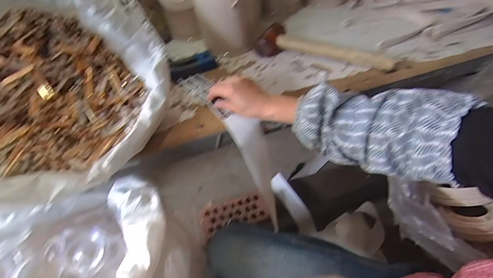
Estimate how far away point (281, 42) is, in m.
0.54
